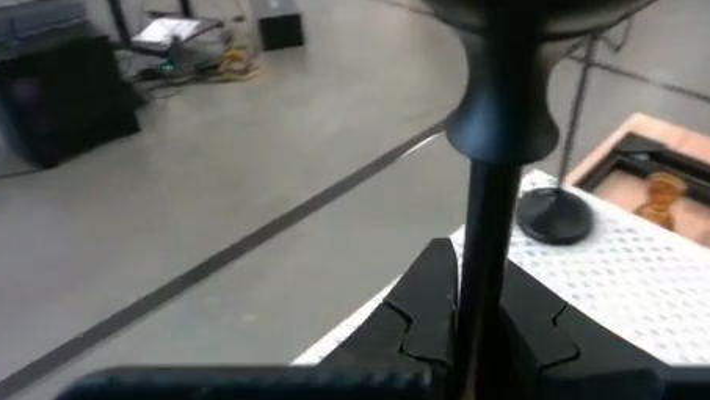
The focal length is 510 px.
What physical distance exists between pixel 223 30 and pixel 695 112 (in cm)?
274.2

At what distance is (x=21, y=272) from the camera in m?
1.85

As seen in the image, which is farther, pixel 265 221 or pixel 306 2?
pixel 306 2

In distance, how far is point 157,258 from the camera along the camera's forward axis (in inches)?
72.71

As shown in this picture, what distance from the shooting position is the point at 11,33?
2.16 metres

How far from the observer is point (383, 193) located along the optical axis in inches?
79.79

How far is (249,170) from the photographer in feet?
7.27

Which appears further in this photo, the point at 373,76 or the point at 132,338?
the point at 373,76

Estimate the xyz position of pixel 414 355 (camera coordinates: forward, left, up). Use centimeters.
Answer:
(6.1, -0.7, -1.8)

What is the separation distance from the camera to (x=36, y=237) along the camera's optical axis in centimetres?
197.8

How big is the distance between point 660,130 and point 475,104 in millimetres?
841

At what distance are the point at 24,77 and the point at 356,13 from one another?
85.02 inches

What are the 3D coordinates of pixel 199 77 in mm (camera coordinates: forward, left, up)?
(2935, 864, 692)

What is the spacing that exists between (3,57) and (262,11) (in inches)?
58.22

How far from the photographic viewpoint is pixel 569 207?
411 mm

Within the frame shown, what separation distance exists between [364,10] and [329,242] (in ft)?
7.70

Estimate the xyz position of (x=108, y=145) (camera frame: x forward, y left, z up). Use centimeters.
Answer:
(244.3, 111.6, 25.6)

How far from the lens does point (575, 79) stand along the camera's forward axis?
2657 millimetres

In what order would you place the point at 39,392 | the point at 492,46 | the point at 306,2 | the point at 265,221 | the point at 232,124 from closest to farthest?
1. the point at 492,46
2. the point at 39,392
3. the point at 265,221
4. the point at 232,124
5. the point at 306,2

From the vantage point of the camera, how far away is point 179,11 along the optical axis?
336.9cm

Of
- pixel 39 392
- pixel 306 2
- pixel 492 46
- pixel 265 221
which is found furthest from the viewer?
pixel 306 2

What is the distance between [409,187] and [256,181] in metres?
0.64

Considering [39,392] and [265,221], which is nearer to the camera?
[39,392]
